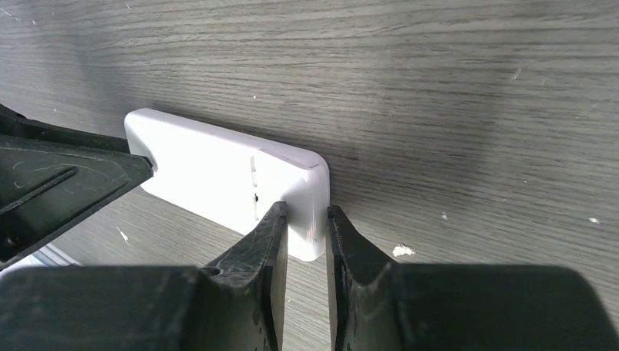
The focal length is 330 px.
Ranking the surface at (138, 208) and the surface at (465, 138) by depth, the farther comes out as the surface at (138, 208).
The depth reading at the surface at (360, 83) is 127 mm.
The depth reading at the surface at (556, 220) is 107 mm.
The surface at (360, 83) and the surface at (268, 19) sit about 49 mm from each other.
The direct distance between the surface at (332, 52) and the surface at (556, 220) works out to 98 mm.
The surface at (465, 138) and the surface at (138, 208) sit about 261 mm from each other.
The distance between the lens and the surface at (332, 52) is 129 mm.
